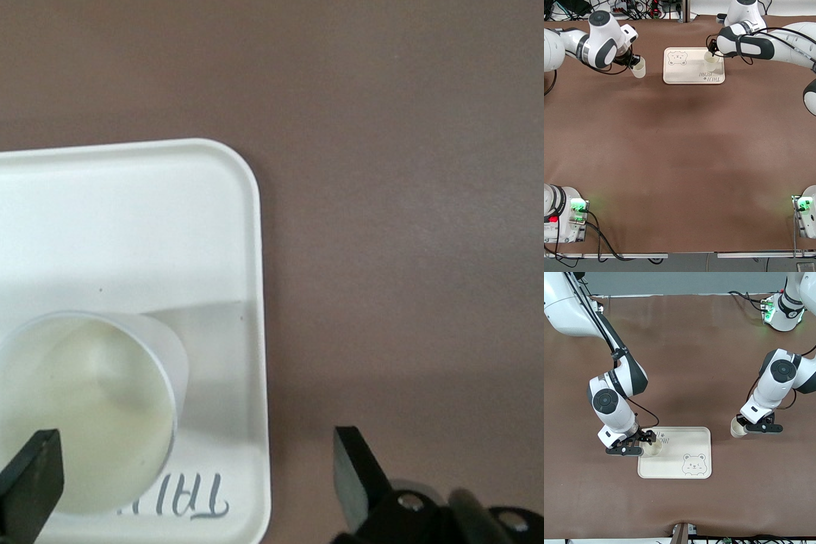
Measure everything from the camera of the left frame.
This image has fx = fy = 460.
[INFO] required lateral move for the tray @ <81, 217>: Left.
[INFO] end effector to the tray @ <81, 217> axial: 100 millimeters.
